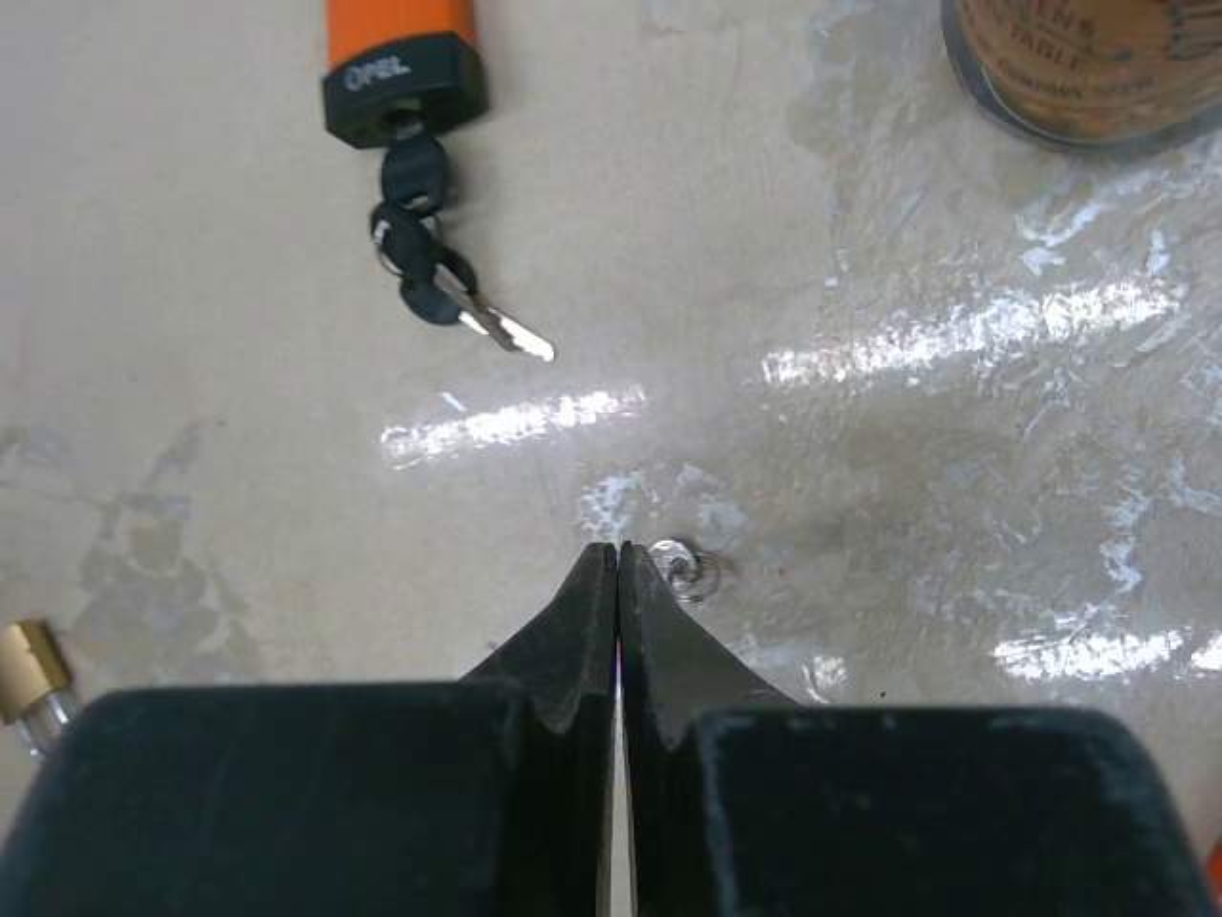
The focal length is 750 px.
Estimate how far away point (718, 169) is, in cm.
19.6
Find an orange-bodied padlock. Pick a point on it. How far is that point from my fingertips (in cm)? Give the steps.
Where the fingertips would meet: pixel (619, 560), depth ≈ 14.9 cm
Orange-bodied padlock: pixel (405, 75), depth ≈ 19.9 cm
Forward = object depth − fingertip depth = 19.9 − 14.9 = 5.0 cm
Right of the fingertips ≈ -5.8 cm
Down from the fingertips ≈ -12.4 cm
Distance = √(forward² + right² + down²) = √(5.0² + (-5.8)² + (-12.4)²) = 14.6 cm
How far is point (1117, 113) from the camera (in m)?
0.142
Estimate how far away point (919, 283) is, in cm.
18.1
